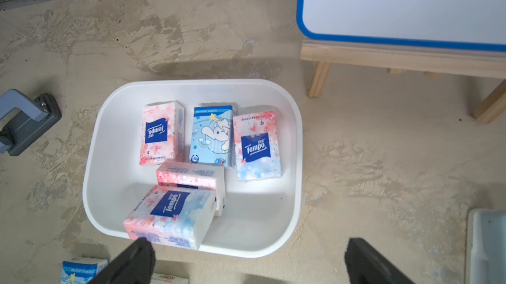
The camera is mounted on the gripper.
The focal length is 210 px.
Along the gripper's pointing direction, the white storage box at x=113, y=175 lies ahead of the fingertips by 158mm.
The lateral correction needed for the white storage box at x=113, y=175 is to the left.
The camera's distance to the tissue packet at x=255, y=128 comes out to 251mm.
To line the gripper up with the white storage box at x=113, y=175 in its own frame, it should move 181mm to the left and 82mm down.
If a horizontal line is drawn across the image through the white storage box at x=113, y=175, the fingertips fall below it.
